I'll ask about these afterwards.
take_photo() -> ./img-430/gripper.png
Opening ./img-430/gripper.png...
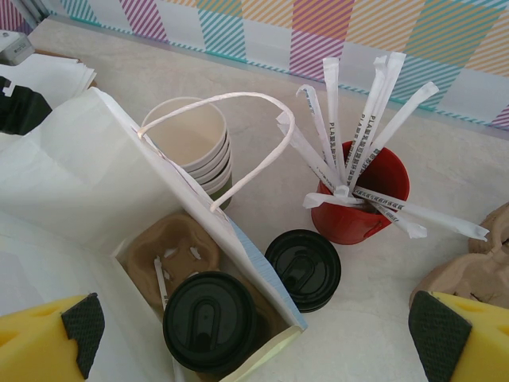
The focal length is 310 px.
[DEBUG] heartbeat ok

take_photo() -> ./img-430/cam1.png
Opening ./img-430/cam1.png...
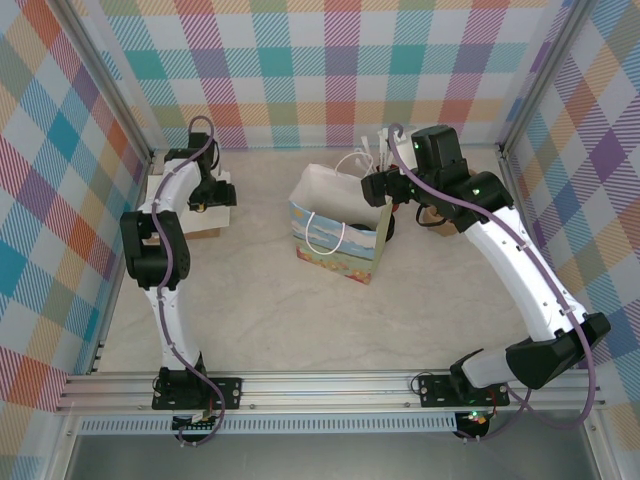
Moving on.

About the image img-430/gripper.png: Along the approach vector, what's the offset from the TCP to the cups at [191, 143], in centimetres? Something like 28.3 cm.
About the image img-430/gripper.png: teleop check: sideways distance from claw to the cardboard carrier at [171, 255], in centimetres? 11.4 cm to the left.
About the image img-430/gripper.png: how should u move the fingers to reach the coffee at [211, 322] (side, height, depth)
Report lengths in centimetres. The coffee at [211, 322] is 3.8 cm to the left, 15.8 cm down and 13.3 cm forward.
